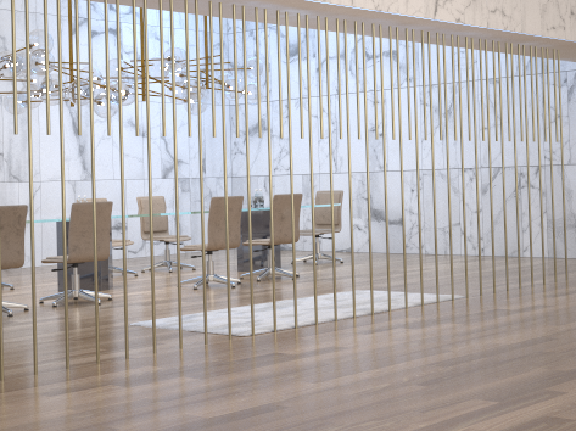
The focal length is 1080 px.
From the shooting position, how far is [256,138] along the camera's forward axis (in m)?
18.4

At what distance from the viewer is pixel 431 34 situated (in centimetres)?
1033

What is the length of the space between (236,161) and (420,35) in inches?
339

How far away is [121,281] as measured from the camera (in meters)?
12.9

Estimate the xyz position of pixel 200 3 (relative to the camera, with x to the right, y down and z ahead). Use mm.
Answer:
(-662, -1604, 8057)

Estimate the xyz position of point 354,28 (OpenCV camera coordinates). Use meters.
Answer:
(0.56, -1.56, 8.95)

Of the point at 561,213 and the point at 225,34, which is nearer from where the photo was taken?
the point at 561,213

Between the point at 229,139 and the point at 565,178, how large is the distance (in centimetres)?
635

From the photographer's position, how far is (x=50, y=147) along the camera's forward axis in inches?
628

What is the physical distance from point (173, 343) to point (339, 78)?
2.60 meters

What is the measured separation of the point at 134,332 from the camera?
8360mm

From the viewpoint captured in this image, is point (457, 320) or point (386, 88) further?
point (386, 88)

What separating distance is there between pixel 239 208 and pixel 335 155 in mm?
5472

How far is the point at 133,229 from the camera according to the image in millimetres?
17135

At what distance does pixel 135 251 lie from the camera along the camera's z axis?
1718 centimetres

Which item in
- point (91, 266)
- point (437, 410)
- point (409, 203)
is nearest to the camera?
point (437, 410)

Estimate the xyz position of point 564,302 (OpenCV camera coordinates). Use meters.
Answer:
(2.42, 0.76, 9.62)

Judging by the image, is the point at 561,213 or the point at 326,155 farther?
the point at 326,155

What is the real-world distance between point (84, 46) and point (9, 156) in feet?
7.19

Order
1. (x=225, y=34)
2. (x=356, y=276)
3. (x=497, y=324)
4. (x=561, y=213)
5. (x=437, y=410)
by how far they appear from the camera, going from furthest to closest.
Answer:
(x=225, y=34), (x=561, y=213), (x=356, y=276), (x=497, y=324), (x=437, y=410)

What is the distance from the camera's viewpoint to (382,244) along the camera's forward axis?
16665mm

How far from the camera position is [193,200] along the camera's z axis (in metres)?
18.1

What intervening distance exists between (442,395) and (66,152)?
1142cm
